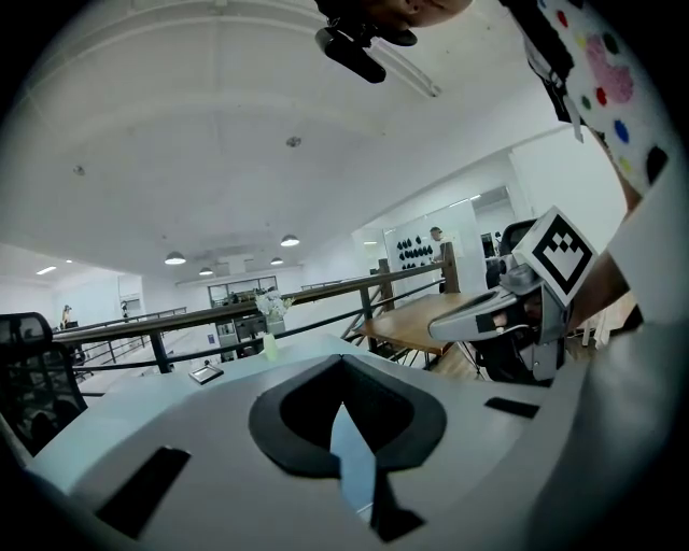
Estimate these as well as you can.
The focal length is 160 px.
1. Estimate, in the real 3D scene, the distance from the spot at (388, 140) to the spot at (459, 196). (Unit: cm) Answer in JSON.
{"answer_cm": 211.9}
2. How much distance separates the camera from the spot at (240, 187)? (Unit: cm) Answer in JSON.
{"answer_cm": 287.8}
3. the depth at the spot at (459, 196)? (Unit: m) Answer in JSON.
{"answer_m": 3.077}
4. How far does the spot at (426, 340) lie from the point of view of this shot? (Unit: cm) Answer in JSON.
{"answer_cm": 61.6}
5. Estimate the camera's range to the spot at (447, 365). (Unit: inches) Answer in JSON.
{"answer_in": 52.1}
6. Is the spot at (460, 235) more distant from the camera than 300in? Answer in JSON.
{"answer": false}
